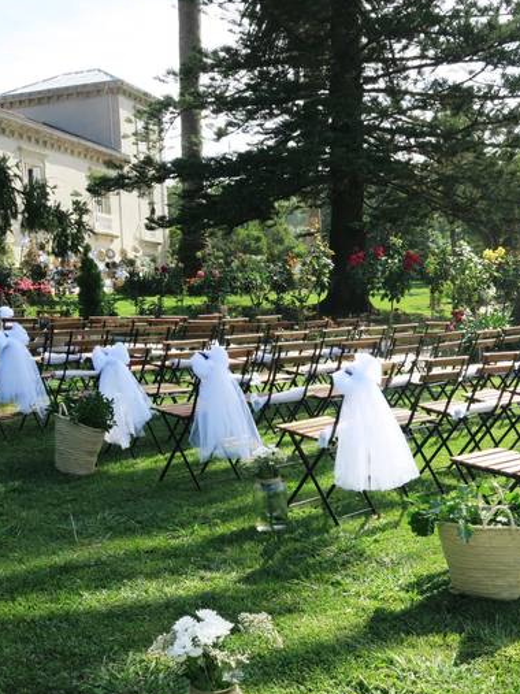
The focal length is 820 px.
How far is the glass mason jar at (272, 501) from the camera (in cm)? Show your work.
Edges: (272, 477), (272, 532)
Actual size: about 34.7 cm
Size in the image = 532 - 477 = 55 px
Depth = focal length * actual size / size in the image = 820 * 34.7 / 55 = 517.3 cm
